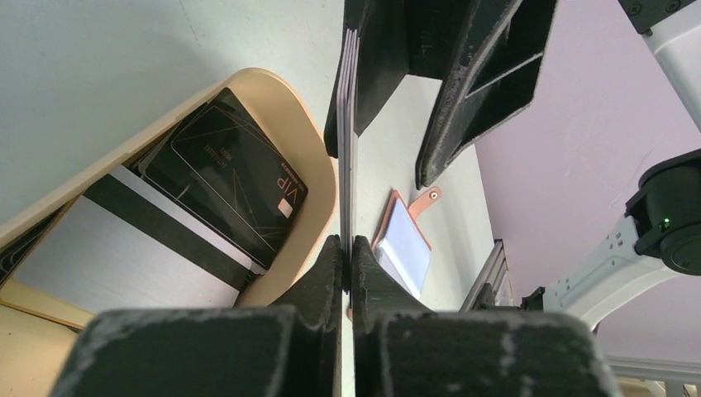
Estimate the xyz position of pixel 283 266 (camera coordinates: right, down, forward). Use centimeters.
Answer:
(-4.0, 3.8, 20.4)

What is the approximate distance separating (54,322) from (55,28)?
12.3 centimetres

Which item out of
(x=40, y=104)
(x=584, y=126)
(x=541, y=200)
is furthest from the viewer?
(x=541, y=200)

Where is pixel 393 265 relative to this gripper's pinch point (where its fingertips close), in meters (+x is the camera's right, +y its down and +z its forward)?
(0.043, 0.048, 0.212)

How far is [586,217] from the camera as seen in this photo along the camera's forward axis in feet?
2.444

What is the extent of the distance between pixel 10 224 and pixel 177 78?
11.9 centimetres

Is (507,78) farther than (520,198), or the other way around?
(520,198)

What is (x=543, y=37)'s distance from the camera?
5.82 inches

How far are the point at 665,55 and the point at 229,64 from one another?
270mm

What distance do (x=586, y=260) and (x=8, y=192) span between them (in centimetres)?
52.5

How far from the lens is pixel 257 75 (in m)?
0.192

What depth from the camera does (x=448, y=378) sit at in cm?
3.0

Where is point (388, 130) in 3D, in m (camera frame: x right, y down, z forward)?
(0.042, -0.082, 0.416)

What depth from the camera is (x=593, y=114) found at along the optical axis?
0.693 m

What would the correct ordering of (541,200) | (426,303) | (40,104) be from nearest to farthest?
1. (40,104)
2. (426,303)
3. (541,200)

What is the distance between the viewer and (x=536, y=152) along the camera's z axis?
2.506 feet

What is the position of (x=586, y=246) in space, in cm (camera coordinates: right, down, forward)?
(50.4, 9.9, 75.8)

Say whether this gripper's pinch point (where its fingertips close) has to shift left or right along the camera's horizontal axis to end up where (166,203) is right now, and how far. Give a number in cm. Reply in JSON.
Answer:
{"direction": "left", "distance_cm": 8.3}

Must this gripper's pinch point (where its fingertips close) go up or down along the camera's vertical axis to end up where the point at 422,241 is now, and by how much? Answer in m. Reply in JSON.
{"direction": "down", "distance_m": 0.031}

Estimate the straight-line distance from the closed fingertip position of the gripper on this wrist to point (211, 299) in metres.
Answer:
0.079

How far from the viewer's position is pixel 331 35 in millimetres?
339

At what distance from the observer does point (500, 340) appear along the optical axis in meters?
0.032

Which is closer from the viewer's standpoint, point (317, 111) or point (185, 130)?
point (185, 130)

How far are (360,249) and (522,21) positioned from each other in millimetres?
118

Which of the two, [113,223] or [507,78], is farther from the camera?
[507,78]

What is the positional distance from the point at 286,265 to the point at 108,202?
9.4cm

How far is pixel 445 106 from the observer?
0.416ft
